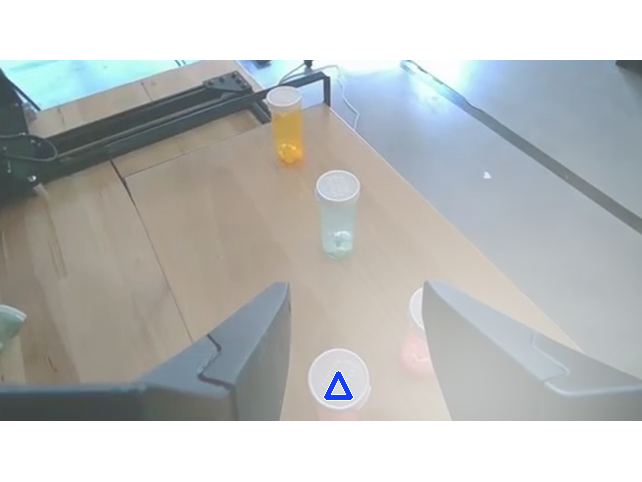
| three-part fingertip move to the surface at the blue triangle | 5 millimeters to the left, 68 millimeters down, 44 millimeters forward |
